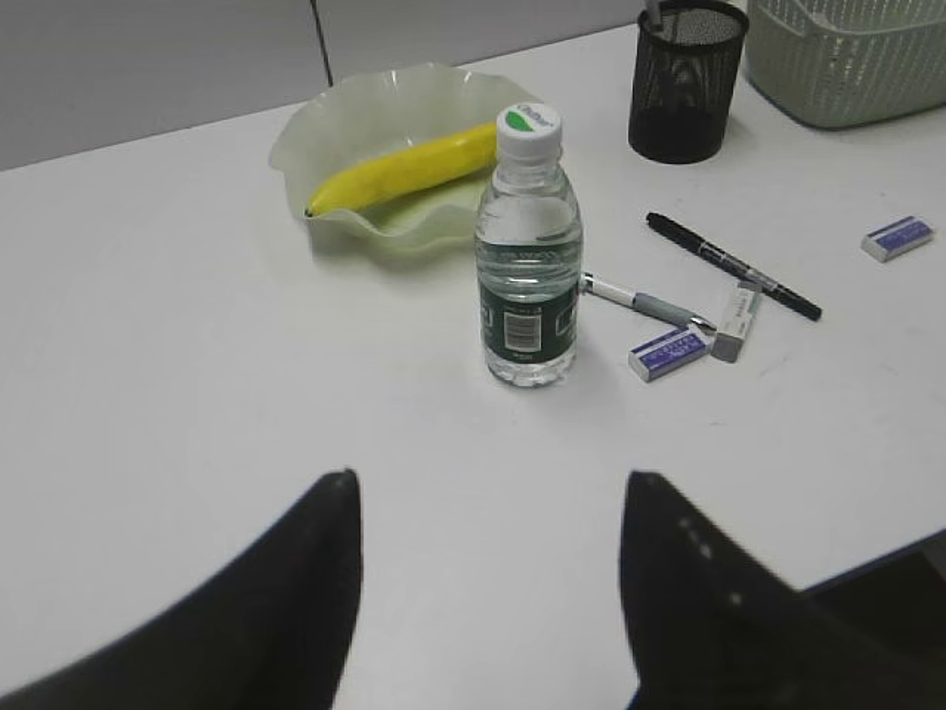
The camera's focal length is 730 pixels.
Operator: Width across the bottle, please. Give it in centimeters. Roughly is fine.
Robot: 6
Operator: So which is further, the pen holder or the bottle?
Robot: pen holder
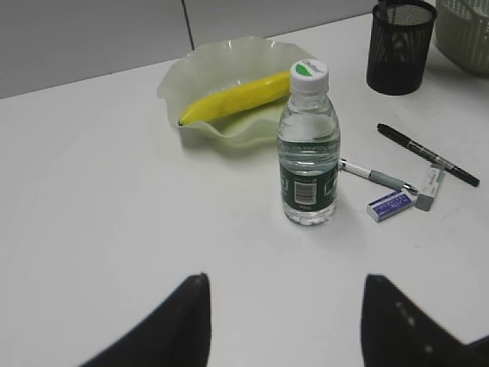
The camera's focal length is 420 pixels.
Operator: So which is further, the grey pen or the banana?
Robot: banana
